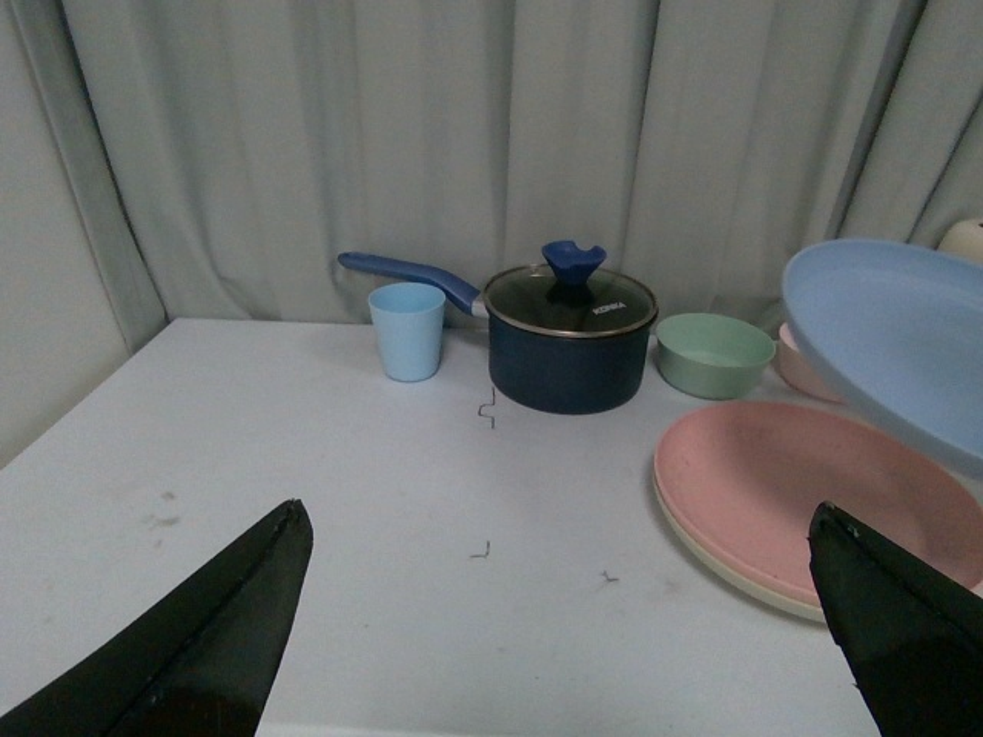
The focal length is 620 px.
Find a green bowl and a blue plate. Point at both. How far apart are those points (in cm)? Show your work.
Green bowl: at (711, 341), depth ~ 68.6 cm
Blue plate: at (885, 315), depth ~ 42.2 cm
Difference in the image plane ~ 2.7 cm
Depth difference = 68.6 - 42.2 = 26.4 cm
Distance = sqrt(difference in the image plane**2 + depth difference**2) = sqrt(2.7**2 + 26.4**2) = 26.5 cm
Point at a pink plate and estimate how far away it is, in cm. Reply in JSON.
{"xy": [745, 469], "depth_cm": 50.8}
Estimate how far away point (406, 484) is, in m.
0.497
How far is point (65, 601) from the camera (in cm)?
39.5
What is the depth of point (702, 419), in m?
0.531
